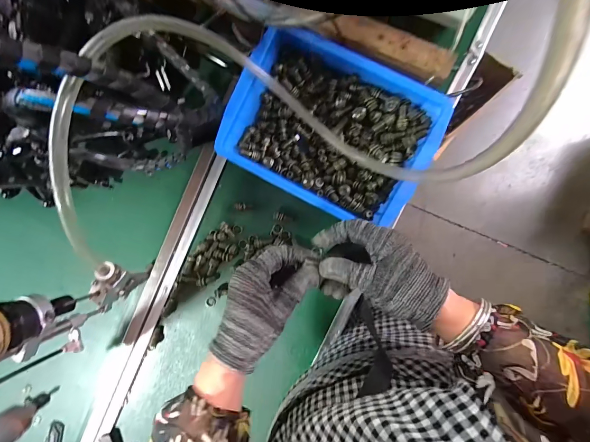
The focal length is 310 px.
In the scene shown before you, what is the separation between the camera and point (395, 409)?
22.1cm

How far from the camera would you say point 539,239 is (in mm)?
1146

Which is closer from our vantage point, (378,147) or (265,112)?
(378,147)

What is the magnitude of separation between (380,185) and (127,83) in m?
0.291

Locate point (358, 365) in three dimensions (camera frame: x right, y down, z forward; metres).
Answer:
(0.070, 0.158, 0.339)

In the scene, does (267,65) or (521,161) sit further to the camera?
(521,161)

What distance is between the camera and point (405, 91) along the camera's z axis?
0.378m

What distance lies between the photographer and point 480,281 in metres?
1.114

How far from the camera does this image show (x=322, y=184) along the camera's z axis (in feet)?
1.389

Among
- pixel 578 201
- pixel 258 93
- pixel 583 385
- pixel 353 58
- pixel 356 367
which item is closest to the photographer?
pixel 583 385

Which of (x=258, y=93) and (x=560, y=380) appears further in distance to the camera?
(x=258, y=93)

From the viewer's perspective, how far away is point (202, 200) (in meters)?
0.478

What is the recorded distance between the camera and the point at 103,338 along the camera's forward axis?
0.507m

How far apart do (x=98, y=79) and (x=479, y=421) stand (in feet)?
1.098

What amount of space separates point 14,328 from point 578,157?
1.596 meters

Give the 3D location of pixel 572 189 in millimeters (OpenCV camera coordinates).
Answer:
(1009, -116, 1124)

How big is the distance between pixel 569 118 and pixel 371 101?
1375mm

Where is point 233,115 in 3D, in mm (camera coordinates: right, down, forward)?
(-78, -134, 393)

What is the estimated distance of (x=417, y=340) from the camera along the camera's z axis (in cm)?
37.9

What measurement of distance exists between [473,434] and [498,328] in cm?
11.2

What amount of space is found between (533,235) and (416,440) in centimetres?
127.2

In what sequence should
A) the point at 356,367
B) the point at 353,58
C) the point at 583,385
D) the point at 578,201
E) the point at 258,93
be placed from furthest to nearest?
the point at 578,201
the point at 258,93
the point at 353,58
the point at 356,367
the point at 583,385

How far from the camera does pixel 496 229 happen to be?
3.950ft
